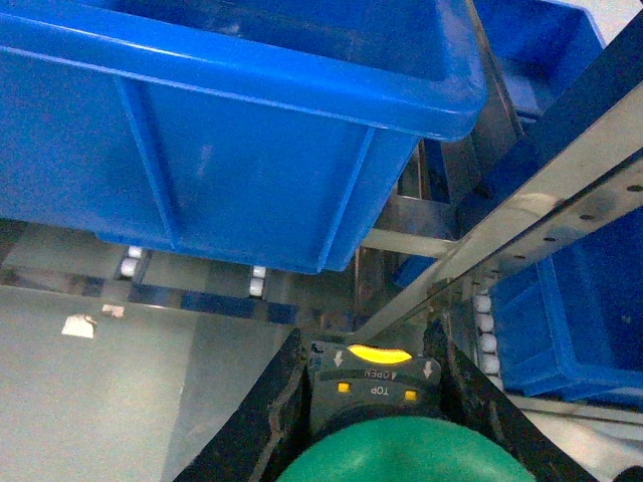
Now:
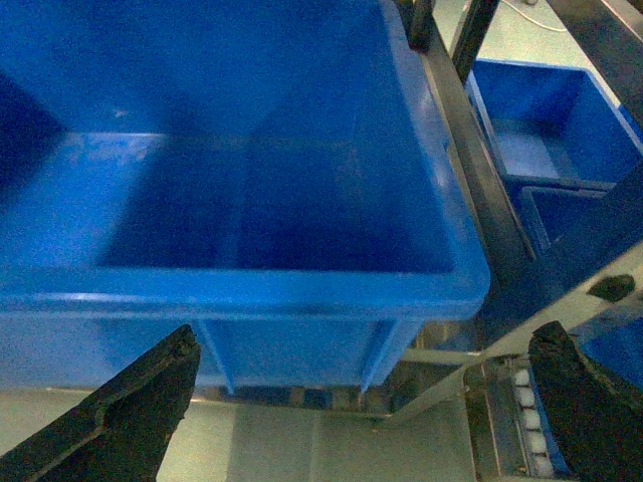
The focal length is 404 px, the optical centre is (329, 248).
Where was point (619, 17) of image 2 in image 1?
out of view
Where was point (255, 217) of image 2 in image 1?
hidden
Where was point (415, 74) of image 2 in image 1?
out of view
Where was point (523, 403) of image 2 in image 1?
[483, 328]
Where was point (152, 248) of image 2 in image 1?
hidden
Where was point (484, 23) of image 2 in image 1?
out of view
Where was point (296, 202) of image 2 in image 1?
hidden
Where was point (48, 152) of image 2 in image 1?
out of view
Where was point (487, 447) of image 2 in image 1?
hidden
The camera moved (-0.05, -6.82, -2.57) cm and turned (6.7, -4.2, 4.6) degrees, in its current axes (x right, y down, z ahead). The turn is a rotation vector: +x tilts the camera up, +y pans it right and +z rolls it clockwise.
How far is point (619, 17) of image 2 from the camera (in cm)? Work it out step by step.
In image 1: out of view, so can't triangulate
Depth by eye ≈ 35.9 cm
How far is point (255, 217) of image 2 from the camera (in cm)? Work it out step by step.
In image 1: hidden, so can't triangulate
Depth by eye ≈ 42.1 cm
